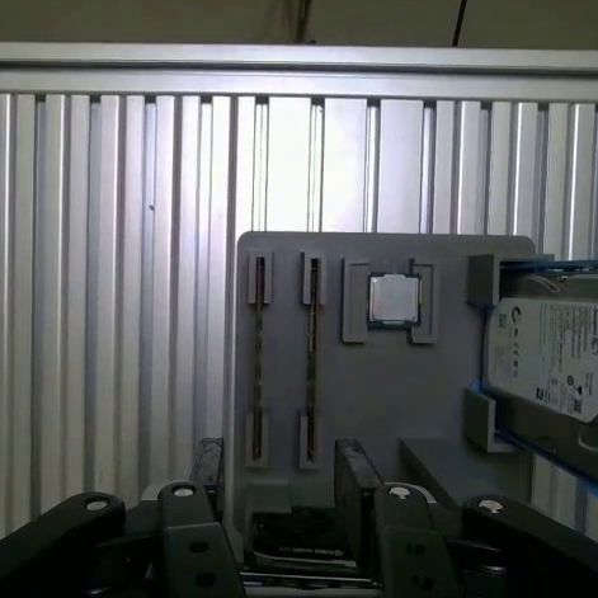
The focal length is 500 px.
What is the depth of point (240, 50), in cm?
35.2
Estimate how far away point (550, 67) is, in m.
0.345
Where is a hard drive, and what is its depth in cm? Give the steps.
Position in the image: (566, 338)
Edges: (566, 272), (566, 465)
Size in pixels = 465 - 272 = 193 px
Actual size: about 9.9 cm
Depth = focal length * actual size / size in pixels = 500 * 9.9 / 193 = 25.6 cm
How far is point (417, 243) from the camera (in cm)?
34.6
